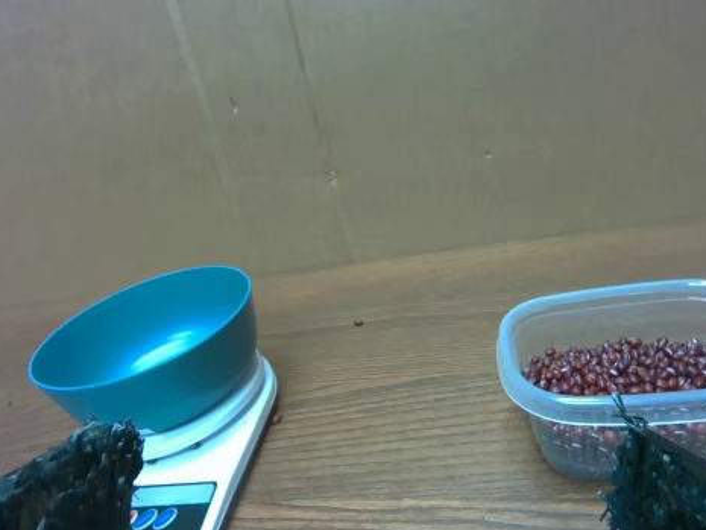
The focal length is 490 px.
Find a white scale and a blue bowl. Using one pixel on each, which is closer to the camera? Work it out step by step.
White scale: pixel (198, 456), depth ≈ 34.6 cm
Blue bowl: pixel (167, 318), depth ≈ 45.5 cm
Depths: 34.6 < 45.5
Answer: white scale
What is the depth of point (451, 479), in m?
0.313
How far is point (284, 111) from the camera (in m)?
0.590
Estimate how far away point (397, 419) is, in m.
0.372
